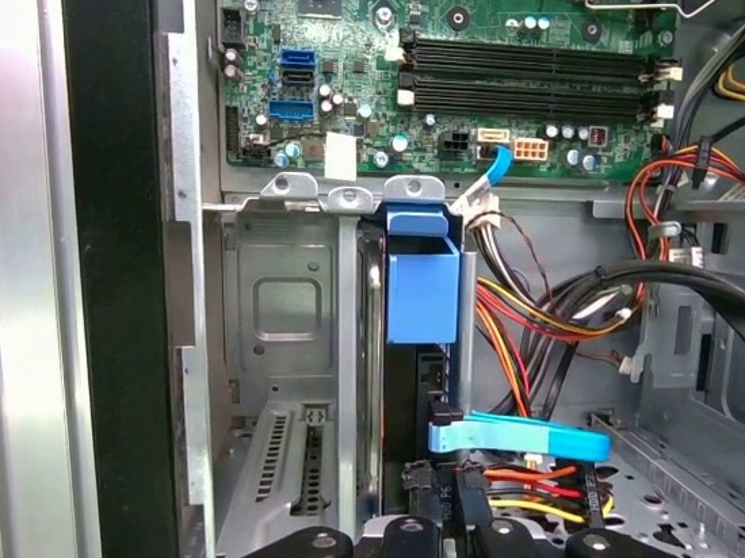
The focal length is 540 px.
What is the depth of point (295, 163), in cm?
28.0
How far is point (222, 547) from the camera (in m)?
0.176
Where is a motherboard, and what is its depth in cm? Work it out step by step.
Pixel: (439, 62)
Edge pixels: (224, 71), (677, 71)
Apparent span = 677 - 224 = 453 px
True span ≈ 23.6 cm
Distance = focal length * true span / apparent span = 540 * 23.6 / 453 = 28.1 cm
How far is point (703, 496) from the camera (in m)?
0.241
